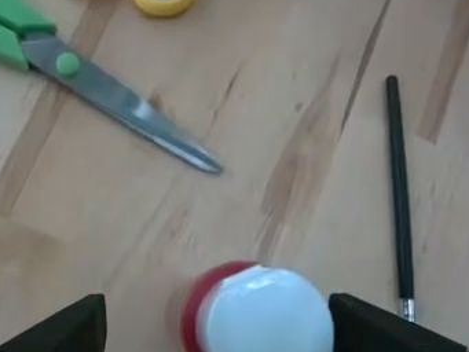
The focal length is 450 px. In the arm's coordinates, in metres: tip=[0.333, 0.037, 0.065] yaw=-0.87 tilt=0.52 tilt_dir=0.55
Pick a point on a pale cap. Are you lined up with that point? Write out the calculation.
Pale cap: at (266, 330)
Spot straight below the gripper: (221, 310)
Gap right in the picture ≈ 0.007 m
Gap up in the picture ≈ -0.004 m
Picture right, in the arm's axes = (cos(yaw), sin(yaw)) = (cos(-0.87), sin(-0.87)) = (0.645, -0.764)
Picture up, in the arm's axes = (-sin(yaw), cos(yaw)) = (0.764, 0.645)
Move = gap right × picture right + gap up × picture up = 0.007 × (0.645, -0.764) + (-0.004) × (0.764, 0.645) = (0.001, -0.008) m
New position = tip + move = (0.333, 0.037) + (0.001, -0.008) = (0.334, 0.029) m
Length of the move = √(0.001² + (-0.008)²) = 0.008 m
Lined up (within 0.02 m)? 0.008 < 0.02, so yes
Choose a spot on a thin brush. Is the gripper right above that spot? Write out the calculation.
Thin brush: at (399, 187)
Spot straight below the gripper: (221, 310)
Gap right in the picture ≈ 0.097 m
Gap up in the picture ≈ 0.054 m
Picture right, in the arm's axes = (cos(yaw), sin(yaw)) = (cos(-0.87), sin(-0.87)) = (0.645, -0.764)
Picture up, in the arm's axes = (-sin(yaw), cos(yaw)) = (0.764, 0.645)
Move = gap right × picture right + gap up × picture up = 0.097 × (0.645, -0.764) + 0.054 × (0.764, 0.645) = (0.104, -0.039) m
New position = tip + move = (0.333, 0.037) + (0.104, -0.039) = (0.437, -0.002) m
Length of the move = √(0.104² + (-0.039)²) = 0.111 m
Lined up (within 0.02 m)? 0.111 ≥ 0.02, so no
